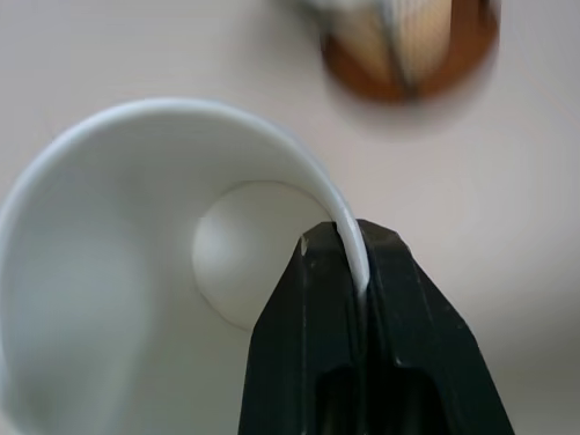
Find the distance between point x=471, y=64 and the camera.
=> From where the picture was taken, point x=471, y=64 is about 24.9 cm away.
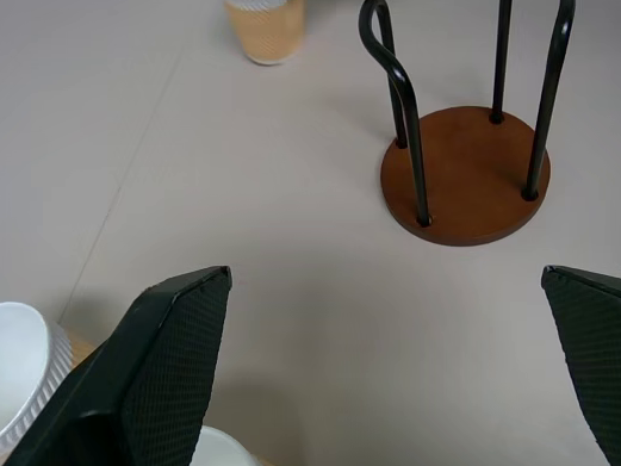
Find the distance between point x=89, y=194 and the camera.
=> From where the picture was taken, point x=89, y=194 is about 38.4 cm away.
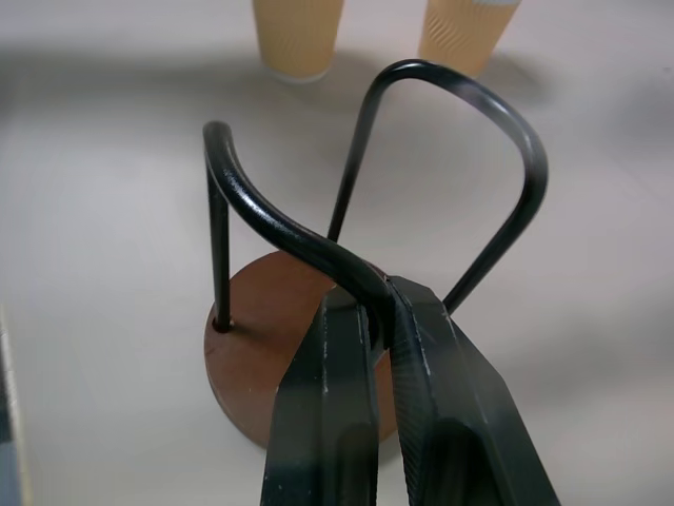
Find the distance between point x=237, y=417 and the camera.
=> From where the picture was taken, point x=237, y=417 is about 17.7 cm away.
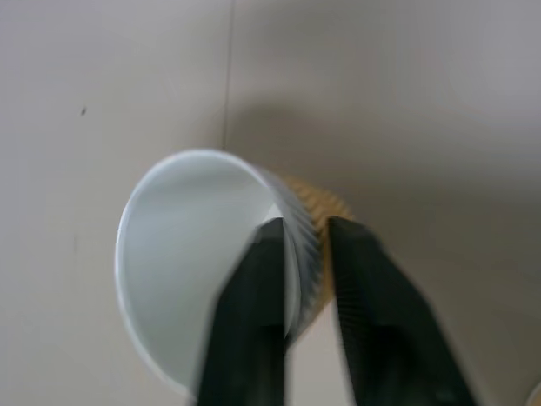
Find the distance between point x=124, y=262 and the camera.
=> From where the picture was taken, point x=124, y=262 is about 11.7 cm away.
